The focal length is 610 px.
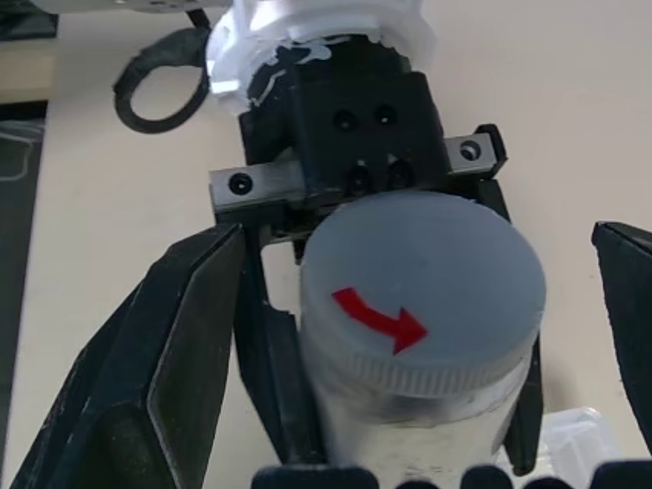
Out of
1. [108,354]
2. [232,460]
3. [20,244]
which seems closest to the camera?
[108,354]

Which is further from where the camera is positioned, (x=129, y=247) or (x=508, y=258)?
(x=129, y=247)

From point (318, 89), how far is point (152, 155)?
26.2 cm

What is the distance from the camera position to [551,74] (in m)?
0.448

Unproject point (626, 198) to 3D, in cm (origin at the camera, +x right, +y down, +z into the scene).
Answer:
(19.8, -3.0, 38.4)

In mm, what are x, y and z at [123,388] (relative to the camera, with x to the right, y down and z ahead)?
(-26, 18, 80)

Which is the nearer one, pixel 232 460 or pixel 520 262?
pixel 520 262

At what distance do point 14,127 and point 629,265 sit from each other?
1.227 m

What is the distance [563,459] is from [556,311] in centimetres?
8.5

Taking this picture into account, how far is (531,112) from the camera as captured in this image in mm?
424

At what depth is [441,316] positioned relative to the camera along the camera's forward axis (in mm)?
118

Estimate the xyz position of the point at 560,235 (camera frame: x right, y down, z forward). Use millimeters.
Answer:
(145, -6, 365)

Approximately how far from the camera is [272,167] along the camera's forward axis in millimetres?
157

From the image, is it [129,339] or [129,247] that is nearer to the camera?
[129,339]

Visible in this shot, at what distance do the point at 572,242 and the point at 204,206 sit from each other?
0.736ft

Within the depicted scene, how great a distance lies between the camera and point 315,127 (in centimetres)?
14.4

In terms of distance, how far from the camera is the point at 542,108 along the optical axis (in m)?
0.427

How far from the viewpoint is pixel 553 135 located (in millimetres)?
412

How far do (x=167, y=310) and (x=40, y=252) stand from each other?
0.283 metres

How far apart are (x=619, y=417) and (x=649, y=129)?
8.89 inches

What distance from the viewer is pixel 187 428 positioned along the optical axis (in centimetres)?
9.3

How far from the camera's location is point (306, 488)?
6.3cm

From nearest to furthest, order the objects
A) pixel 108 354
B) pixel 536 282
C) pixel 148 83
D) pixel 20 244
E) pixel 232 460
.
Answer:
pixel 108 354 → pixel 536 282 → pixel 232 460 → pixel 148 83 → pixel 20 244
